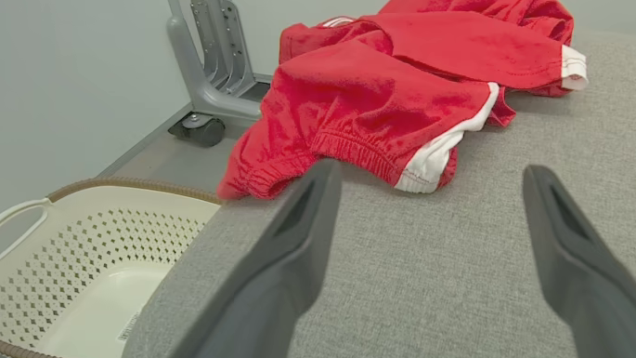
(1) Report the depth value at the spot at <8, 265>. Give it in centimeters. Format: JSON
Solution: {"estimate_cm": 60.6}
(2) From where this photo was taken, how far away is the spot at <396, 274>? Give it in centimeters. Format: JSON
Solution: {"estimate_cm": 23.6}
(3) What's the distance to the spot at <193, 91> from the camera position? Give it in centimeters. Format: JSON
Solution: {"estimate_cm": 90.2}
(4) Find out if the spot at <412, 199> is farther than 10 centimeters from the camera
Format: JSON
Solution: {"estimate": true}
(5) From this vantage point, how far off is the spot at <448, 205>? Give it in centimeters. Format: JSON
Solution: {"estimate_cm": 26.2}
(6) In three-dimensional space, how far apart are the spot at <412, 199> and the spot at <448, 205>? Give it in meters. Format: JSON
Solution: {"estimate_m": 0.022}
